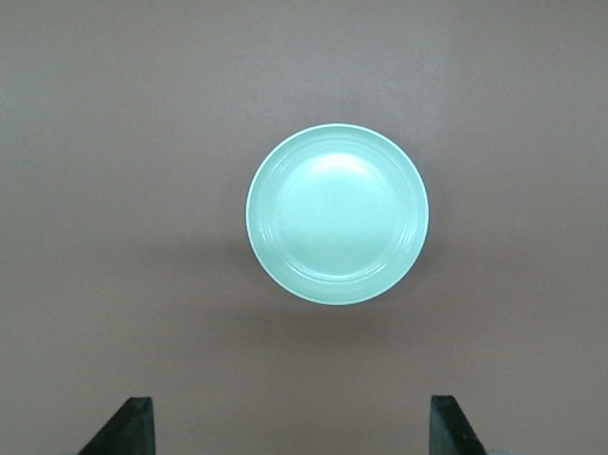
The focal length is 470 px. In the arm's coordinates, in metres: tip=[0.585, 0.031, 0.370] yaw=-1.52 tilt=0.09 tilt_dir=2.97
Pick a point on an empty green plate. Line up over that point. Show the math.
Empty green plate: pixel (337, 212)
Spot straight below the gripper: (319, 227)
Gap right in the image ~ 0.020 m
Gap up in the image ~ 0.016 m
Image right, in the arm's axes = (cos(yaw), sin(yaw)) = (cos(-1.52), sin(-1.52)) = (0.051, -0.999)
Image up, in the arm's axes = (-sin(yaw), cos(yaw)) = (0.999, 0.051)
Move = gap right * image right + gap up * image up = 0.020 * (0.051, -0.999) + 0.016 * (0.999, 0.051) = (0.017, -0.019) m
Target = tip + move = (0.585, 0.031) + (0.017, -0.019) = (0.602, 0.012) m
Distance to move = sqrt(0.017**2 + (-0.019)**2) = 0.025 m
Already lined up (within 0.02 m)? 0.025 >= 0.02, so no
